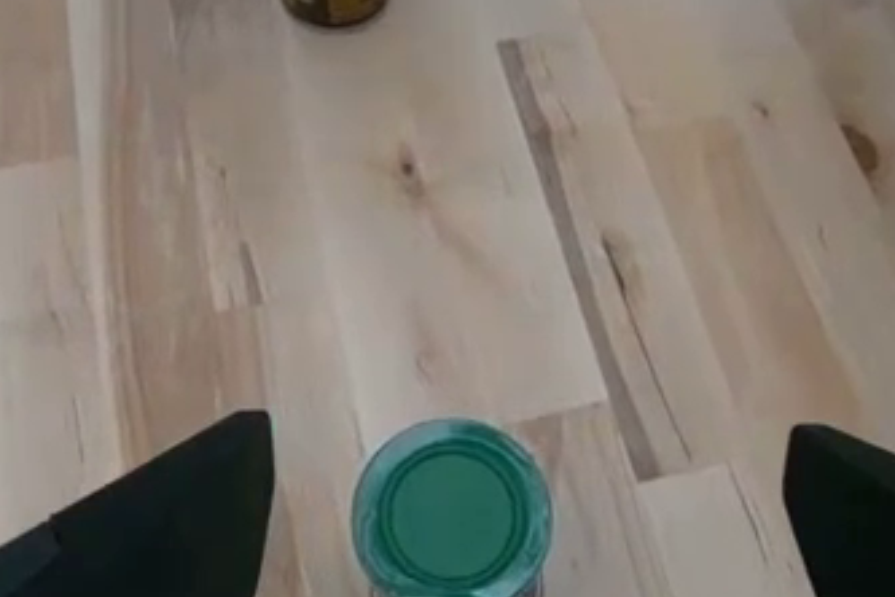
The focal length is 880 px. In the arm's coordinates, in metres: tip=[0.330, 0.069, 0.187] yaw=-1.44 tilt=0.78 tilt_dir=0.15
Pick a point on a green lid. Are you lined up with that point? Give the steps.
Green lid: at (452, 501)
Where the gripper would land if lowered vertically: (506, 560)
Offset right in the image ≈ -0.012 m
Offset up in the image ≈ 0.013 m
Image right, in the arm's axes = (cos(yaw), sin(yaw)) = (cos(-1.44), sin(-1.44)) = (0.130, -0.991)
Image up, in the arm's axes = (-sin(yaw), cos(yaw)) = (0.991, 0.130)
Move = offset right * image right + offset up * image up = -0.012 * (0.130, -0.991) + 0.013 * (0.991, 0.130) = (0.011, 0.014) m
New position = tip + move = (0.330, 0.069) + (0.011, 0.014) = (0.341, 0.083) m
Distance to move = sqrt(0.011^2 + 0.014^2) = 0.018 m
Lined up (within 0.02 m)? 0.018 < 0.02, so yes
